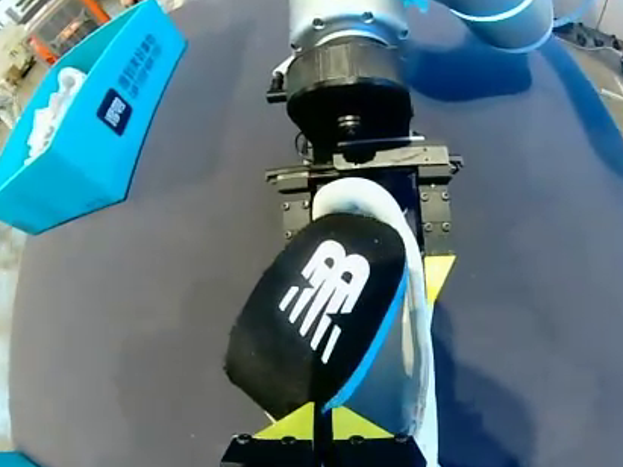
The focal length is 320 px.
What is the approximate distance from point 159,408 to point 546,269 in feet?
1.25

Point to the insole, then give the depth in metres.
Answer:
[320,304], 0.114 metres

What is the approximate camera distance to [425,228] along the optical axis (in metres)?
0.19

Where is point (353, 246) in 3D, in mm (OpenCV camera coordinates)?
(16, 5, 123)

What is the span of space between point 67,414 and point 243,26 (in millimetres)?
671

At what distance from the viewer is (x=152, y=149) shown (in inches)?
15.87

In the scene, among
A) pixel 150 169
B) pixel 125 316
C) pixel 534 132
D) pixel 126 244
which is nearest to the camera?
pixel 534 132

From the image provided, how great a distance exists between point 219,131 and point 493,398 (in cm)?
40.1

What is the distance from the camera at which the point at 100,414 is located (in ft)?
0.88

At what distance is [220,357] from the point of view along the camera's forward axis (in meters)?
0.26

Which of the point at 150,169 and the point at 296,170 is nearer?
the point at 296,170

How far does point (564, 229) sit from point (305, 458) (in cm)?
28.8

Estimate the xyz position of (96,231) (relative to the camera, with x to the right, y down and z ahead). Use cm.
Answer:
(-30.0, -1.5, 37.6)

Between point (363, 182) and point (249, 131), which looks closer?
point (363, 182)

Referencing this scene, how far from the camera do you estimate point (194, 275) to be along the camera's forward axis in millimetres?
301

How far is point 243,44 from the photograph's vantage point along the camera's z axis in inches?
17.98

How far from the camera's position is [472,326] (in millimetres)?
219

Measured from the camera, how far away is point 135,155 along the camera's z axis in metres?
0.40
